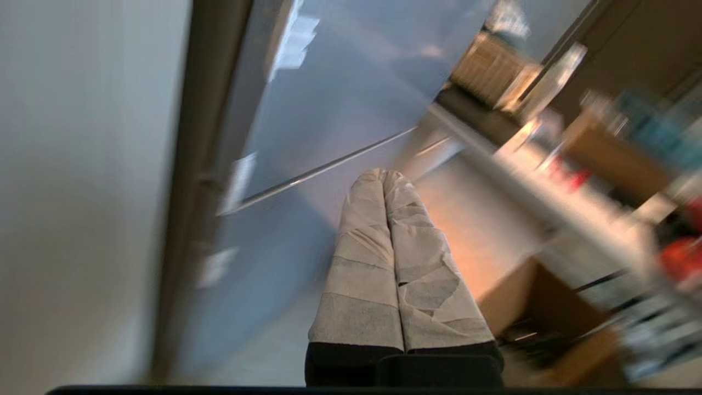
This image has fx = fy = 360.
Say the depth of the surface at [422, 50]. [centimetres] Somewhere near 63.4 centimetres.
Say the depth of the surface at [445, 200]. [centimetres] Somewhere near 222.9 centimetres.
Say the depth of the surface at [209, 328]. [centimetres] Somewhere near 70.7 centimetres.
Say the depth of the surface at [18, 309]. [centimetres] Somewhere near 41.1 centimetres.
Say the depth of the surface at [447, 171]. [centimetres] Somewhere near 247.6 centimetres.
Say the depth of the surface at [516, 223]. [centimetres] Somewhere near 238.7 centimetres.
